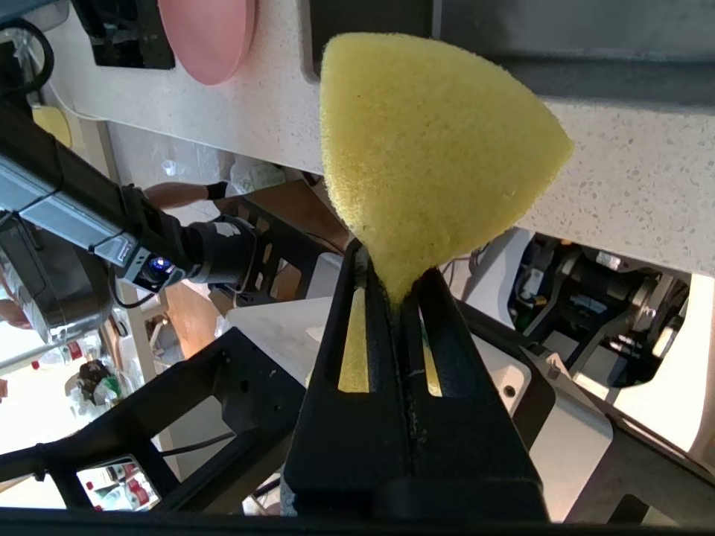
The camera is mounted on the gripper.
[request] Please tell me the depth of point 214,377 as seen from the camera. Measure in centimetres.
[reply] 34.1 centimetres
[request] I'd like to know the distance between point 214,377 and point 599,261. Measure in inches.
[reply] 37.1 inches
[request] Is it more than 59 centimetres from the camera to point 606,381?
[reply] yes
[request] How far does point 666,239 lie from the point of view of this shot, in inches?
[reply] 12.7 inches
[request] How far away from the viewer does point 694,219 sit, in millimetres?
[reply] 309 millimetres
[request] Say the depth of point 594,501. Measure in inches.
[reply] 16.3 inches
